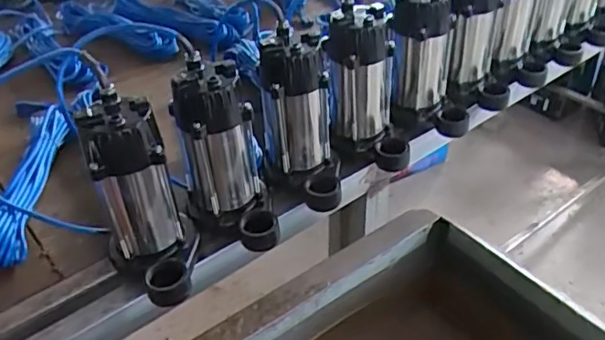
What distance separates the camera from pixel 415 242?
2.792ft

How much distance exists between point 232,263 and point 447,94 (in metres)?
0.53

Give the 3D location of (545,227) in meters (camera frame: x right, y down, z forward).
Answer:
(0.844, 0.199, 1.999)

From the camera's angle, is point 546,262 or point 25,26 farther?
point 546,262

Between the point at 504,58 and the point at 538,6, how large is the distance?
0.12m

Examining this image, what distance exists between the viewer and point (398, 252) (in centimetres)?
84.1

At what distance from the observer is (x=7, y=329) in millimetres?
728

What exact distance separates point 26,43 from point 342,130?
81.1 cm

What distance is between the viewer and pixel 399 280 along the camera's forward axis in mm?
852

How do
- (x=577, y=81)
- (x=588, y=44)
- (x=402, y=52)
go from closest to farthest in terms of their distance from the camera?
(x=402, y=52) → (x=588, y=44) → (x=577, y=81)

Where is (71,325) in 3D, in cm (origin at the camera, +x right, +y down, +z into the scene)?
(-29.0, 19.6, 72.2)

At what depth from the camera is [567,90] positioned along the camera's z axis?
8.177 ft

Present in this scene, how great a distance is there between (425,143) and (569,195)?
1345mm

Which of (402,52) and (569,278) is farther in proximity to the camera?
(569,278)

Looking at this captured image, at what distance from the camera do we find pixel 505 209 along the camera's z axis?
2099 millimetres

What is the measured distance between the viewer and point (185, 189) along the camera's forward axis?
88.8cm

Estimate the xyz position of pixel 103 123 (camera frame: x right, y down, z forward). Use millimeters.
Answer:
(-234, -54, 675)

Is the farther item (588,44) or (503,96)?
(588,44)

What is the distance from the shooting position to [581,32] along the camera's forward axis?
4.254 feet

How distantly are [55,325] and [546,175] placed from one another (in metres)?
1.93

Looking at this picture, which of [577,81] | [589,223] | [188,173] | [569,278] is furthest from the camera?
[577,81]

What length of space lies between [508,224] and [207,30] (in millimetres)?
1297

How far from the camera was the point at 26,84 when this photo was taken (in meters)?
1.14
